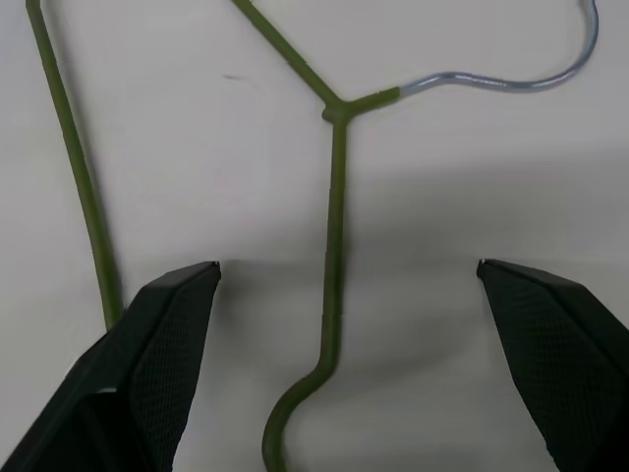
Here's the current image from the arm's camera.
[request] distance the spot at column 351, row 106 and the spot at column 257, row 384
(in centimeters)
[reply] Approximately 7.6 centimeters.
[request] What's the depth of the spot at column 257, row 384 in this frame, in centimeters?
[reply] It's 9.6 centimeters away.
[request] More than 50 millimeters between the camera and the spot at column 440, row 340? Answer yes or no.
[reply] yes
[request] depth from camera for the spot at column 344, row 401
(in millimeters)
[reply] Looks like 96 millimeters.
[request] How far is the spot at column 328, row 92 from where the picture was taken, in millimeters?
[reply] 105 millimeters, roughly.
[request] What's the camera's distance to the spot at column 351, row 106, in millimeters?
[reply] 105 millimeters.
